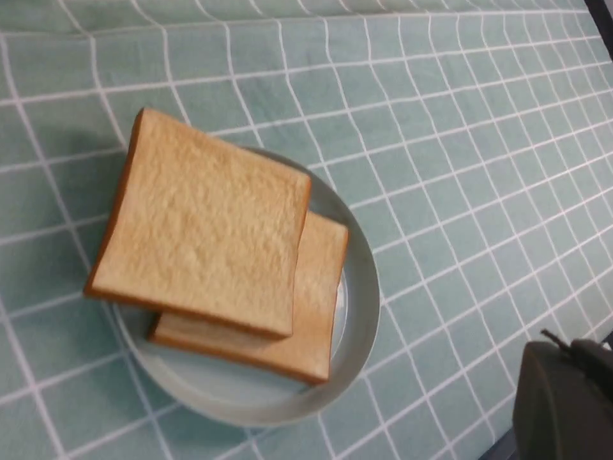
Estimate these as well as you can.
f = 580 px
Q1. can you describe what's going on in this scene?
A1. two toast-like slices are stacked on a round plate, with the top one hanging over the edge. the plate sits on a green surface with a grid of white lines. dark parts that look like a gripper poke in from the right side.

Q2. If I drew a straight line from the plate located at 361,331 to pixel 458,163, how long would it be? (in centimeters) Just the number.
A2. 25.2

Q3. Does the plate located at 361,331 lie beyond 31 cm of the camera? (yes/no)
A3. yes

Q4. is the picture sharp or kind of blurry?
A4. it's a bit soft overall, but everything is still easy to make out.

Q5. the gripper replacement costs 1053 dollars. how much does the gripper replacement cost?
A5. the gripper replacement costs 1053 dollars.

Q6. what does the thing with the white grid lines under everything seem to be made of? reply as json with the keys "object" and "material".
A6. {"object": "green surface with white grid lines", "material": "looks like fabric"}

